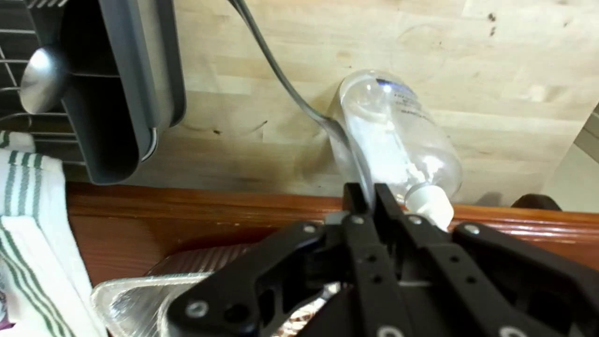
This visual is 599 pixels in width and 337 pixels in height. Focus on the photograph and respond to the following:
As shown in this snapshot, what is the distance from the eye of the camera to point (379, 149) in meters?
0.321

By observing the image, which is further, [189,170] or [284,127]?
[189,170]

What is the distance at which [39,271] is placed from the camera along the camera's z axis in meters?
0.371

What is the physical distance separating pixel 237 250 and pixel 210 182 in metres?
0.196

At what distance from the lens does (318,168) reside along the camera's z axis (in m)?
0.514

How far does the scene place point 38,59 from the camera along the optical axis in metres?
0.247

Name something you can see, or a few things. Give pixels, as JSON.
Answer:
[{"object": "spoon", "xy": [290, 91]}, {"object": "clear soap bottle", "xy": [407, 136]}]

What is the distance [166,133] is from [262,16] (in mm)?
206

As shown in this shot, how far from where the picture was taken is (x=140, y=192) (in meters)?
0.362

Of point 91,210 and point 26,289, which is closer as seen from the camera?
point 91,210

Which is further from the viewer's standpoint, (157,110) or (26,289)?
(26,289)

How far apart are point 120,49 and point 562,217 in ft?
1.608

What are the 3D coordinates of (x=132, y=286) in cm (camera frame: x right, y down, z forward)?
(-15.3, 10.6, 31.1)

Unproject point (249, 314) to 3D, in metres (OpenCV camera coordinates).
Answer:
(-0.013, 0.036, 0.086)

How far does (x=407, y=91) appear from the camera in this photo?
382 millimetres

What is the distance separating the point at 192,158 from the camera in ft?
1.637

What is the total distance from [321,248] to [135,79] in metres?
0.241

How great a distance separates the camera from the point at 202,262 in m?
0.342
